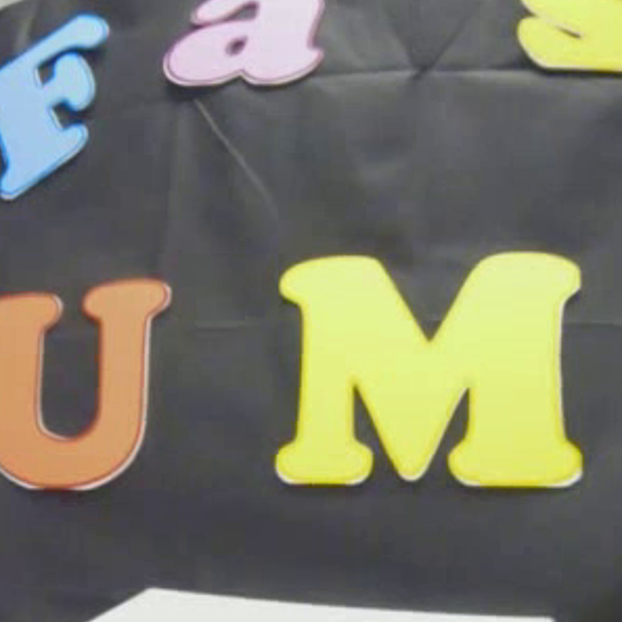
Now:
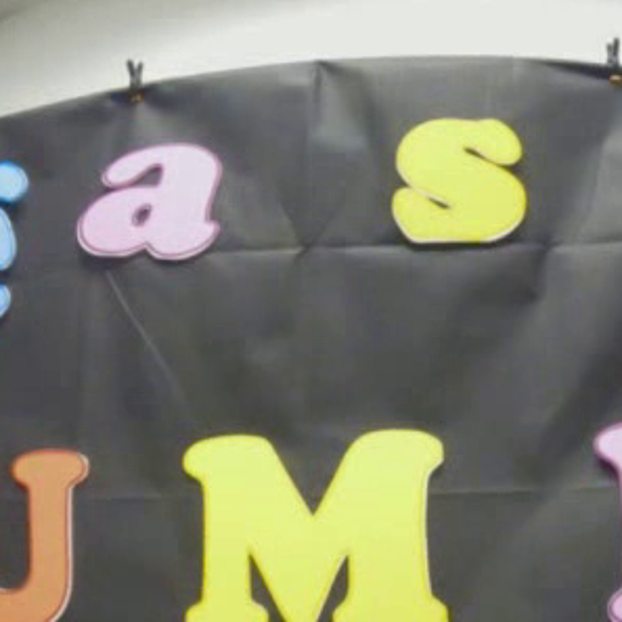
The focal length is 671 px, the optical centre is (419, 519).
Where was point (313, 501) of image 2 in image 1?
[429, 327]
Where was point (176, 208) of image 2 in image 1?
[275, 37]
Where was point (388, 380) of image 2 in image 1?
[517, 201]
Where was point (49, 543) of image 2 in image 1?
[121, 381]
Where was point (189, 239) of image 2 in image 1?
[289, 65]
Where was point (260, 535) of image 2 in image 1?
[367, 364]
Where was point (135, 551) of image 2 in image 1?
[219, 386]
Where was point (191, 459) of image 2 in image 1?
[289, 282]
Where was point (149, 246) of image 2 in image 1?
[244, 72]
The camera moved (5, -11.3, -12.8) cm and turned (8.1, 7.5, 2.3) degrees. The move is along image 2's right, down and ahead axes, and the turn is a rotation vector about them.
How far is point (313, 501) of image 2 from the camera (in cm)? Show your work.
Match in image 1: (429, 327)
Lens distortion: too large to triangulate
Depth ~ 92.1 cm
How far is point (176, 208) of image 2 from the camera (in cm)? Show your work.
Match in image 1: (275, 37)
Lens distortion: too large to triangulate
Depth ~ 87.8 cm
